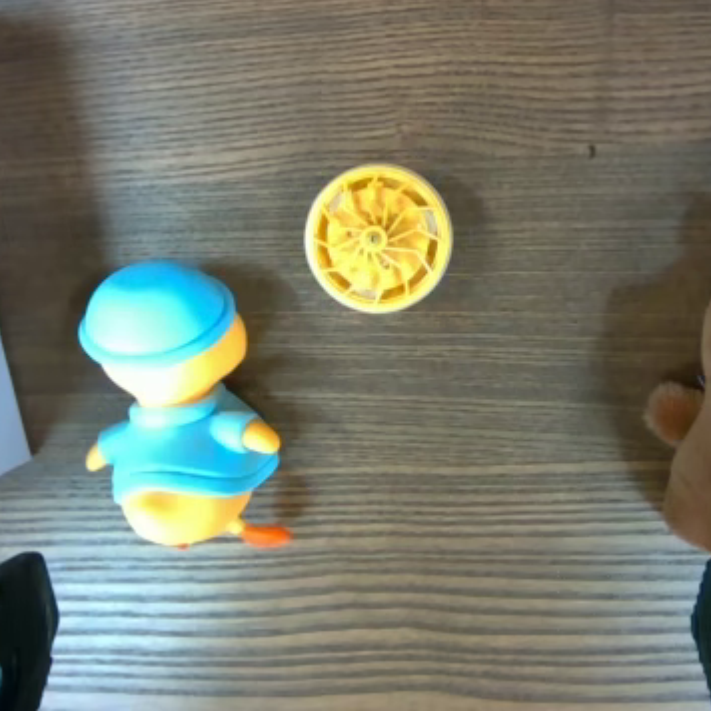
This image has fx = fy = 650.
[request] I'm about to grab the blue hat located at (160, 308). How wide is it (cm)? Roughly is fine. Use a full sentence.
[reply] The physical width of the blue hat located at (160, 308) comes out to 5 centimeters.
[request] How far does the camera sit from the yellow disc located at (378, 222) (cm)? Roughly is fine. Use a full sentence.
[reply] Looking through the camera, the yellow disc located at (378, 222) is about 22 centimeters away.
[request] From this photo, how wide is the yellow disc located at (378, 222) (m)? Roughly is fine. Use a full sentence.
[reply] The width across the yellow disc located at (378, 222) works out to 0.05 meters.
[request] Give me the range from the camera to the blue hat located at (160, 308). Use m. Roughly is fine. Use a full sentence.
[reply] Measured from the camera, the blue hat located at (160, 308) is 0.21 meters away.
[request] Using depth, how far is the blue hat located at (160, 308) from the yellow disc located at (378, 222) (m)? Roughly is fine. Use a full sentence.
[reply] The distance of the blue hat located at (160, 308) from the yellow disc located at (378, 222) is about 0.08 meters.
